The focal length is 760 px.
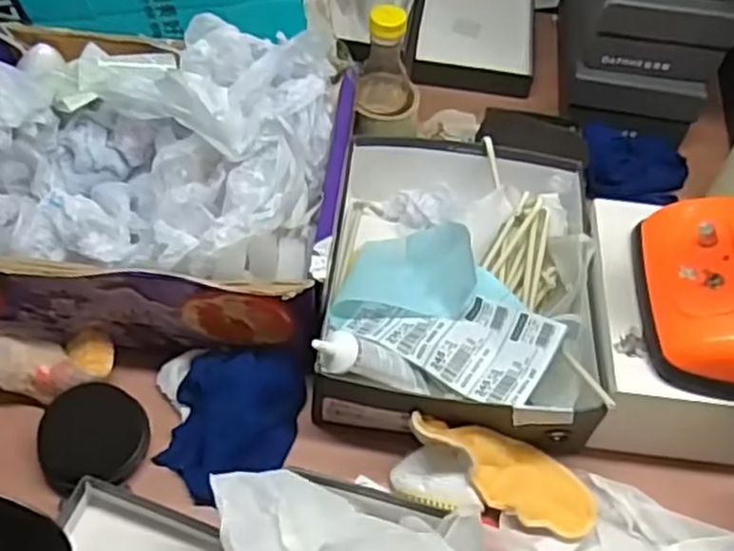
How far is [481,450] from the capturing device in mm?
660

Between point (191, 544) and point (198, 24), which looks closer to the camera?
point (191, 544)

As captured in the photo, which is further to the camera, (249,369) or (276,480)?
(249,369)

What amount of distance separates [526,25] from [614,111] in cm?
25.0

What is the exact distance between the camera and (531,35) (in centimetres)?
108.9

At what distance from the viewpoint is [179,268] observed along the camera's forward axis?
63.1 centimetres

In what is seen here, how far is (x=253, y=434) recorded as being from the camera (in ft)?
2.204

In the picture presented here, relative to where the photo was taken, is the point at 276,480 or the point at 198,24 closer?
the point at 276,480

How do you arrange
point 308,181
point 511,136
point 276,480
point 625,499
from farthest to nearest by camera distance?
1. point 511,136
2. point 308,181
3. point 625,499
4. point 276,480

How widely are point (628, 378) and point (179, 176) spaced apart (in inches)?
17.34

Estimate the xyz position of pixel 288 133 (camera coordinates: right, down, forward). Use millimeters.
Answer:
(-70, -126, 672)

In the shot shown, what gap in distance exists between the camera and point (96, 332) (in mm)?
730

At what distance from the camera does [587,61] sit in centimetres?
93.2

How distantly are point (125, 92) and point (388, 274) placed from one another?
31.4cm

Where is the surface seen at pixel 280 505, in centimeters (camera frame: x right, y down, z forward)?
(-6.5, 17.4, 57.2)

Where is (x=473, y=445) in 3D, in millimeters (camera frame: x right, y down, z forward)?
(92, 148, 658)

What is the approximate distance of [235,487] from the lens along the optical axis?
575 mm

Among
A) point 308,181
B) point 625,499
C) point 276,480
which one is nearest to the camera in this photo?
point 276,480

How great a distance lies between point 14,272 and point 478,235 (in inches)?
17.28

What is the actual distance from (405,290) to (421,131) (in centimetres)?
27.6

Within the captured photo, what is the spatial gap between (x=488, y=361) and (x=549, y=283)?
0.392ft

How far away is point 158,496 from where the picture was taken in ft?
2.162

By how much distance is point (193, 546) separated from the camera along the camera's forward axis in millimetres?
631
